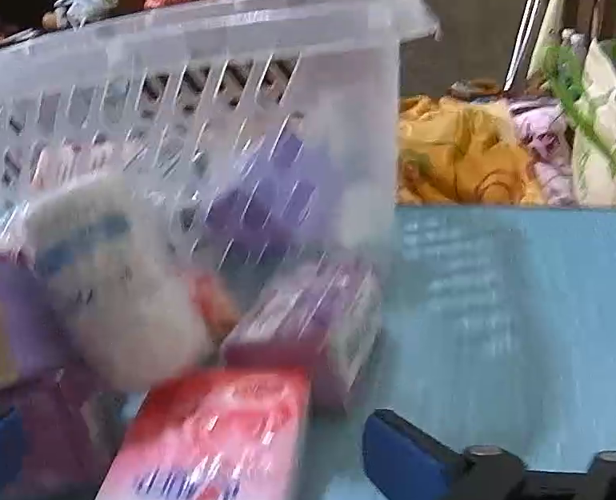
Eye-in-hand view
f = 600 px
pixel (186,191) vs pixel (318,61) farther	Pixel (186,191).
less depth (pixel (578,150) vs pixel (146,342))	Pixel (146,342).
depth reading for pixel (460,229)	31.4 centimeters.
